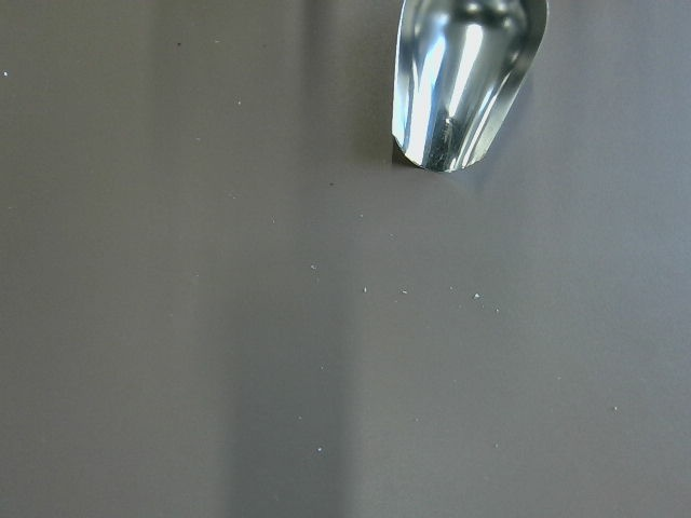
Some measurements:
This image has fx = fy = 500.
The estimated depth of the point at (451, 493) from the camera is 357 mm.
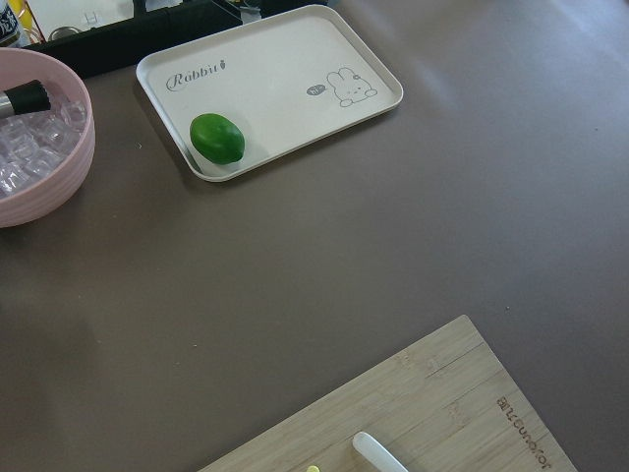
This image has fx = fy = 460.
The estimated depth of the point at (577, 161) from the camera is 606 mm.
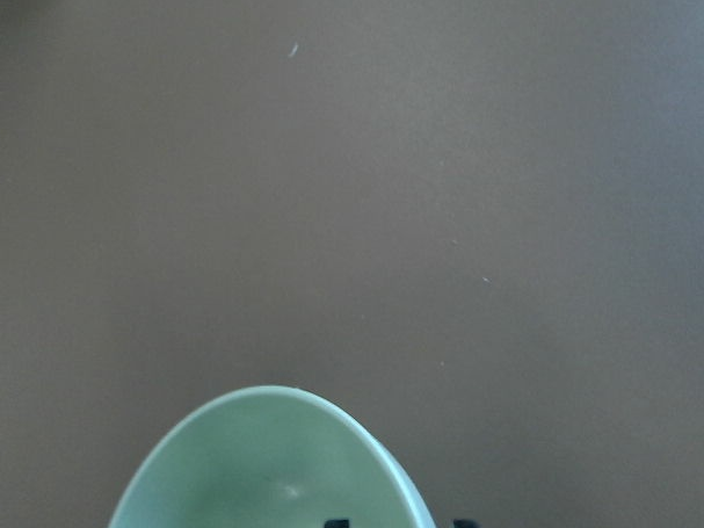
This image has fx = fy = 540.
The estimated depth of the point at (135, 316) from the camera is 293 mm.
